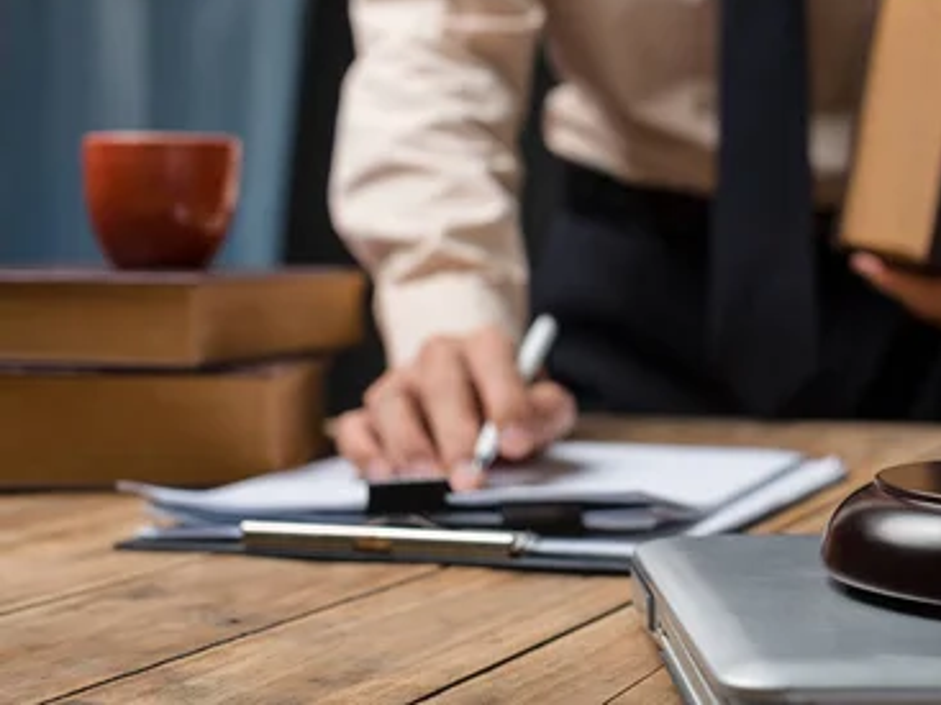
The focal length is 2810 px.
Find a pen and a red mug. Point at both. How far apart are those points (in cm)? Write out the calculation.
Pen: at (526, 373), depth ≈ 166.8 cm
Red mug: at (160, 196), depth ≈ 169.6 cm
Gap in the image plane ≈ 24.7 cm
Depth gap = 169.6 - 166.8 = 2.8 cm
Total distance = sqrt(gap in the image plane^2 + depth gap^2) = sqrt(24.7^2 + 2.8^2) = 24.9 cm
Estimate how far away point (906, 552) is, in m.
1.101
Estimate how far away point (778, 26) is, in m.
1.978
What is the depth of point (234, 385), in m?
1.601
